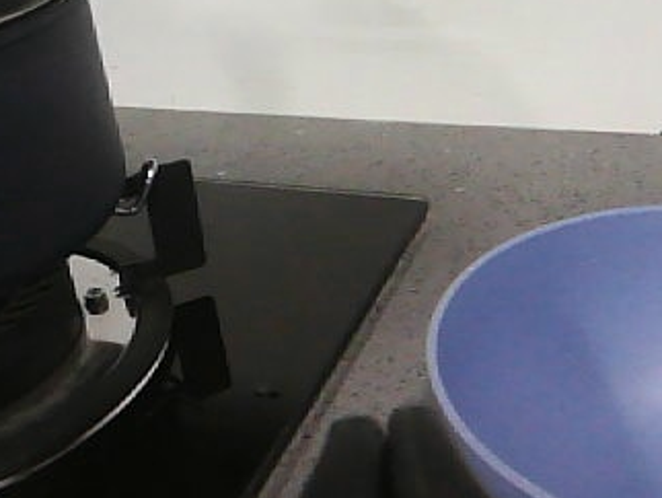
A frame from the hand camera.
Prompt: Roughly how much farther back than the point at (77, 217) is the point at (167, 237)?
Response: Approximately 0.078 m.

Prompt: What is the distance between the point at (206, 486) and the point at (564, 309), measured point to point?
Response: Roughly 0.127 m in a straight line.

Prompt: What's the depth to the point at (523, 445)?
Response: The camera is 0.304 m from the point at (523, 445).

